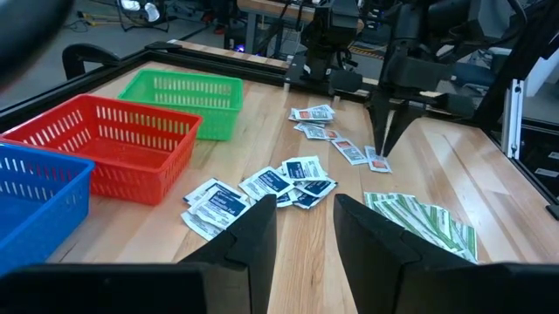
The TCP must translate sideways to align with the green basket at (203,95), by fourteen centimetres left.
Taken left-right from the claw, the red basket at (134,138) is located twenty centimetres left.
